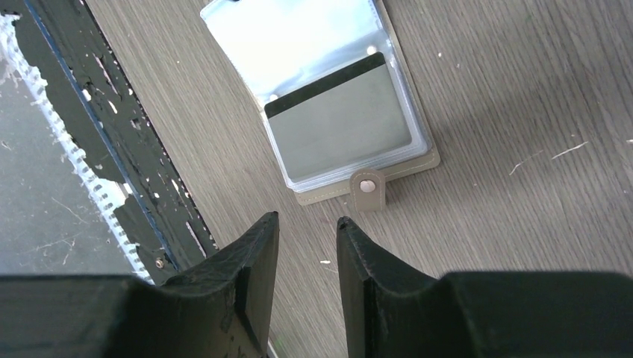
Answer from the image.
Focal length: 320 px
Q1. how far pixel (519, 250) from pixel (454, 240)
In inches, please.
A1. 1.4 in

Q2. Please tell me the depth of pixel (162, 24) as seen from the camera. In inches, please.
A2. 9.6 in

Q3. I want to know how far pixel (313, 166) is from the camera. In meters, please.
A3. 0.213 m

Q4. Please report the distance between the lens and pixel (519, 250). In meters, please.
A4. 0.194 m

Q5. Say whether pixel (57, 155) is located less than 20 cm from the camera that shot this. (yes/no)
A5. no

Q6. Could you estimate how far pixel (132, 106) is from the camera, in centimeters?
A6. 28.2 cm

